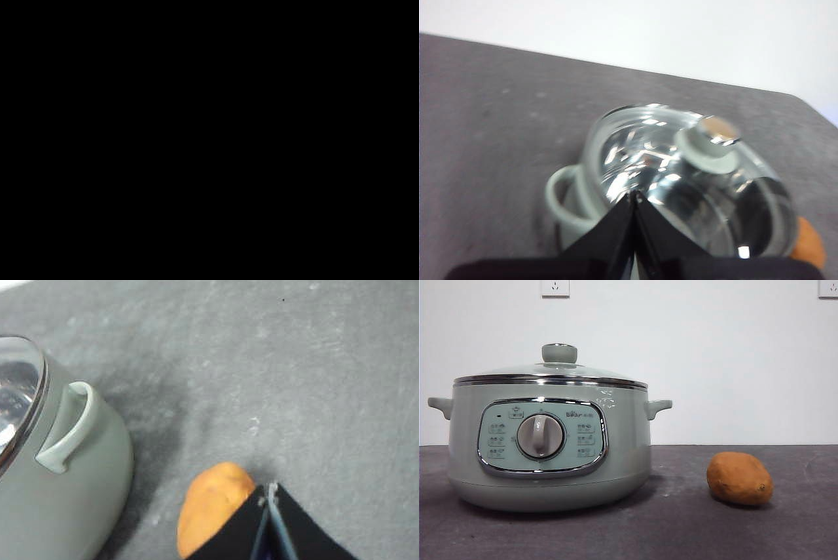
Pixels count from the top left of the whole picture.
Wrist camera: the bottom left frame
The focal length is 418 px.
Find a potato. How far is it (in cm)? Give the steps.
Location: (211, 504)
Opposite edges: (176, 539), (240, 466)
Apparent span = sqrt((240 - 176)^2 + (539 - 466)^2) = 97 px
Physical span ≈ 7.0 cm
Depth = focal length * physical span / apparent span = 418 * 7.0 / 97 = 30.2 cm
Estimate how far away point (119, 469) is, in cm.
37.1
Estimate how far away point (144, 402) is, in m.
0.488
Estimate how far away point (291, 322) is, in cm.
47.8
